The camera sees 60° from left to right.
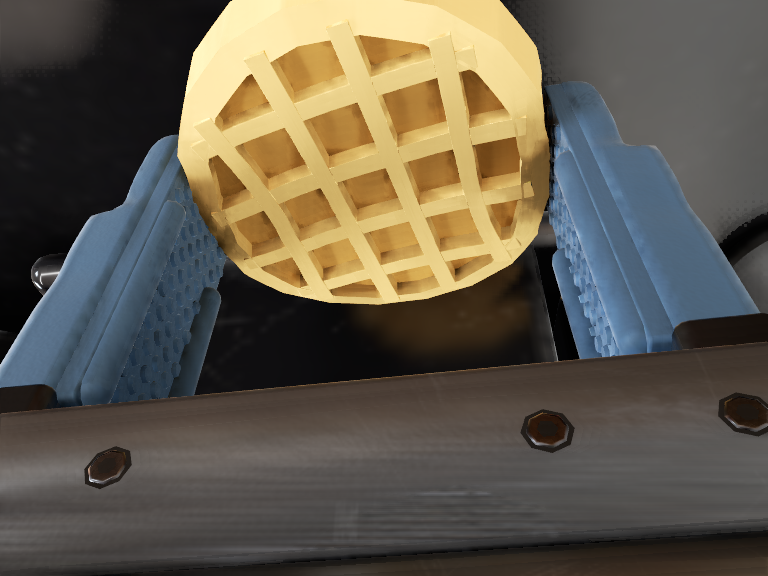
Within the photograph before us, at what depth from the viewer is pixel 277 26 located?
111 millimetres

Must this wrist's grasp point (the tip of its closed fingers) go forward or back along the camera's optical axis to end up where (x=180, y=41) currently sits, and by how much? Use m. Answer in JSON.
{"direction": "forward", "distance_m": 0.049}

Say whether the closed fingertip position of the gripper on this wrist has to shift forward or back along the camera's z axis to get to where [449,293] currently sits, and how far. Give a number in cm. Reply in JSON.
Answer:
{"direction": "forward", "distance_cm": 7.3}

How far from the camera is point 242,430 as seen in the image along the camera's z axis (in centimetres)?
6.7

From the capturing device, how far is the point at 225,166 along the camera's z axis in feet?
0.44

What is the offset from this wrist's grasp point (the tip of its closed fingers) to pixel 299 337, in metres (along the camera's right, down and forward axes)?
(-0.026, 0.044, 0.068)

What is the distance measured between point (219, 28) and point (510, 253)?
79mm

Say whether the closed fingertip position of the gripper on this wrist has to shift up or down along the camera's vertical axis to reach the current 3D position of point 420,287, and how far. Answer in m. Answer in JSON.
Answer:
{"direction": "down", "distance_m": 0.028}

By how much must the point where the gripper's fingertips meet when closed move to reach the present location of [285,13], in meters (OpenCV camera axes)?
(-0.014, -0.017, -0.041)

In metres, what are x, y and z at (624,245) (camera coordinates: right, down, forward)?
(0.035, -0.006, 0.095)

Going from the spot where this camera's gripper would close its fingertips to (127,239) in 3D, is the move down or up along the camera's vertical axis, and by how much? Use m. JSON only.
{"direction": "down", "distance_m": 0.020}

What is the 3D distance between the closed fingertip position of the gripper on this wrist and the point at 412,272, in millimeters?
31

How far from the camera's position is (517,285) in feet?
0.73

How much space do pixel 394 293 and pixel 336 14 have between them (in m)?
0.08

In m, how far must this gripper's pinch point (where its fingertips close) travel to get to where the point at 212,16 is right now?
0.08

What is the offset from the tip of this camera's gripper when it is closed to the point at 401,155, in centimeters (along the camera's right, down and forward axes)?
(0.5, 0.2, -2.0)

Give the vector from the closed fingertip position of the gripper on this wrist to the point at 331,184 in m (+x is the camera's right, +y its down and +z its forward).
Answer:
(-0.009, 0.007, -0.014)

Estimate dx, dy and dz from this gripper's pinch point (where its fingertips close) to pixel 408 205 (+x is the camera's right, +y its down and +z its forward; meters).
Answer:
(0.007, 0.010, -0.009)

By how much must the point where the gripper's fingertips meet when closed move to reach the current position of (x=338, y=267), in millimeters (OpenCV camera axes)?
(-9, 23, 12)

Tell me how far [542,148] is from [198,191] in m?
0.07
